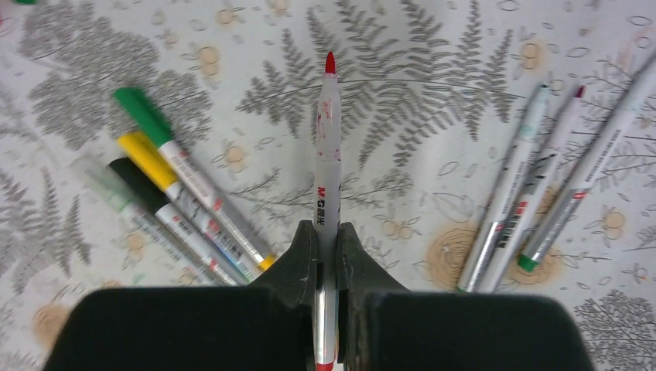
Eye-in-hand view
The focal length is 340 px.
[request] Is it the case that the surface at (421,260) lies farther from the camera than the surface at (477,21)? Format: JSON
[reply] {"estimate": true}
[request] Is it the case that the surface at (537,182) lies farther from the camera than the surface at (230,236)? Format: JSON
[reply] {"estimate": false}
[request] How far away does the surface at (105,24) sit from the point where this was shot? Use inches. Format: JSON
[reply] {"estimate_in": 7.9}
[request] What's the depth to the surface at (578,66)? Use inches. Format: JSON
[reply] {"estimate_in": 7.1}
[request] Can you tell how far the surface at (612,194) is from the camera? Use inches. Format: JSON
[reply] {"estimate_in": 7.5}
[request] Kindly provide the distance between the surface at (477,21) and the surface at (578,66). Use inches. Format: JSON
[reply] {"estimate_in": 2.4}
